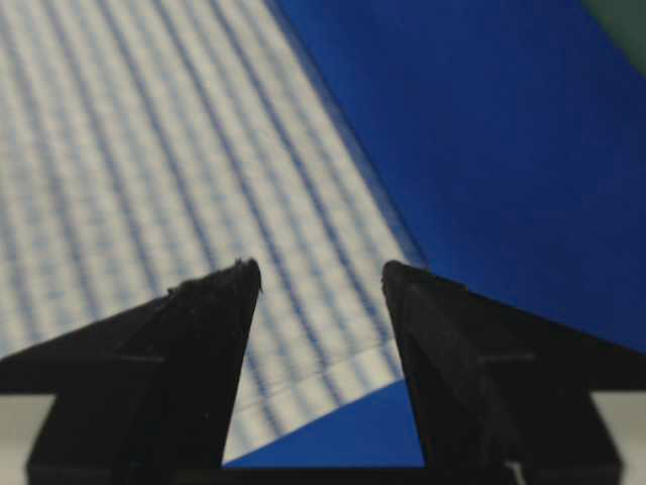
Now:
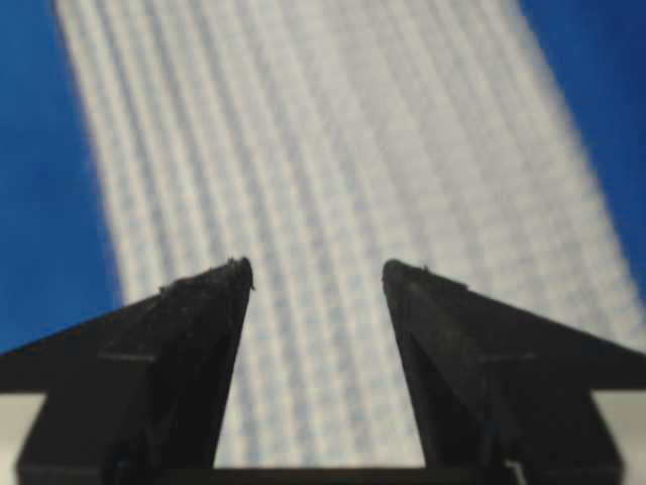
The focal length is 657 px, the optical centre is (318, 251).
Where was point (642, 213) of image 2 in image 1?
[392, 123]
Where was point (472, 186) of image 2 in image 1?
[178, 131]
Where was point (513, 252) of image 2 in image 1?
[231, 199]
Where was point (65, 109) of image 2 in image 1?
out of view
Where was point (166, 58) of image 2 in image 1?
out of view
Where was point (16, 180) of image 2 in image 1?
out of view
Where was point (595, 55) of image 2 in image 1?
out of view
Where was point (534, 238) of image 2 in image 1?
[258, 179]
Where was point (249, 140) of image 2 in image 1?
out of view
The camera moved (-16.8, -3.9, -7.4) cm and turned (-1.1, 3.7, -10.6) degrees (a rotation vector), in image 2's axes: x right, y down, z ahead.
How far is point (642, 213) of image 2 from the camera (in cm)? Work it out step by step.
Same point in image 1: (392, 123)
Lens distortion: small
With the camera's turn undone = (392, 123) rotated by (1.1, -3.7, 10.6) degrees = (373, 123)
Disparity in x = 373 - 642 = -269 px
Pixels from centre = 373 - 318 = 55 px
Depth = (focal length * move right - pixels from centre * move ahead) / disparity = (657 * (-16.8) - 55 * (-7.4)) / (-269) = (-11037.6 - (-407)) / (-269) = -10630.6 / (-269) = 39.5 cm
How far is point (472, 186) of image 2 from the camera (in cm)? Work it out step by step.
Same point in image 1: (178, 131)
Lens distortion: small
With the camera's turn undone = (178, 131) rotated by (1.1, -3.7, 10.6) degrees = (159, 88)
Disparity in x = 159 - 472 = -313 px
Pixels from centre = 159 - 318 = -159 px
Depth = (focal length * move right - pixels from centre * move ahead) / disparity = (657 * (-16.8) - (-159) * (-7.4)) / (-313) = (-11037.6 - 1176.6) / (-313) = -12214.2 / (-313) = 39.0 cm
